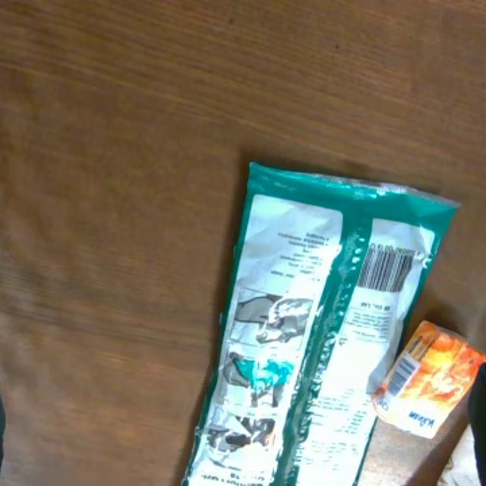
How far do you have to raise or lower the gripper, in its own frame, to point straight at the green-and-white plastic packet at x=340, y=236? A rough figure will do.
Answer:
5 centimeters down
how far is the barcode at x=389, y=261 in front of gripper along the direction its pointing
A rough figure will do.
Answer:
approx. 19 centimeters
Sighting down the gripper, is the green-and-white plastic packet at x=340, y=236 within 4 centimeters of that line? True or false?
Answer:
false
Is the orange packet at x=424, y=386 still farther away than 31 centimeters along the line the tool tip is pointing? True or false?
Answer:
false
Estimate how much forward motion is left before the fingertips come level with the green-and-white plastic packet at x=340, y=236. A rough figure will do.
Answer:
approx. 18 centimeters
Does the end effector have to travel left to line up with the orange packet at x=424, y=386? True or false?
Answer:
false
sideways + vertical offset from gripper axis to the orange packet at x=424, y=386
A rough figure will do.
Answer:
14 centimeters right, 15 centimeters down
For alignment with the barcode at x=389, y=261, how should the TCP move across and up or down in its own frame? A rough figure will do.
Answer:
11 centimeters right, 6 centimeters down
